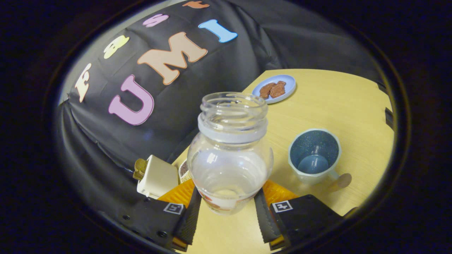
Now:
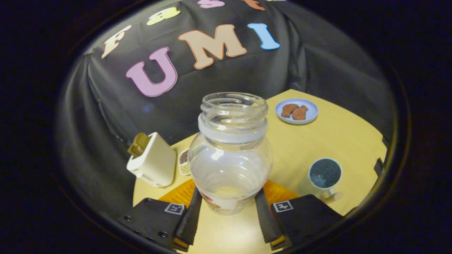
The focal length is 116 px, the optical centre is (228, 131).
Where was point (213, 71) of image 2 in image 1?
[183, 81]
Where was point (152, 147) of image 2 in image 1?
[150, 167]
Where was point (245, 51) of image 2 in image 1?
[206, 52]
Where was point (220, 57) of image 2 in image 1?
[184, 66]
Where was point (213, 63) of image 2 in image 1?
[180, 74]
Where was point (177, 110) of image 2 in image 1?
[167, 128]
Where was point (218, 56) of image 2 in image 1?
[181, 66]
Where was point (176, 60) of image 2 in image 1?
[145, 83]
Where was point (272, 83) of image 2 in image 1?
[245, 71]
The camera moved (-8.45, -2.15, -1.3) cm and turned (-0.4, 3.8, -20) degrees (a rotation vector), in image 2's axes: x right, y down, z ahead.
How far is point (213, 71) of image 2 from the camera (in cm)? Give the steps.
In image 1: (183, 81)
Lens distortion: too large to triangulate
Depth by eye ≈ 56.0 cm
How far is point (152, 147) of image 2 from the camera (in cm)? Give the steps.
In image 1: (150, 167)
Lens distortion: too large to triangulate
Depth by eye ≈ 33.6 cm
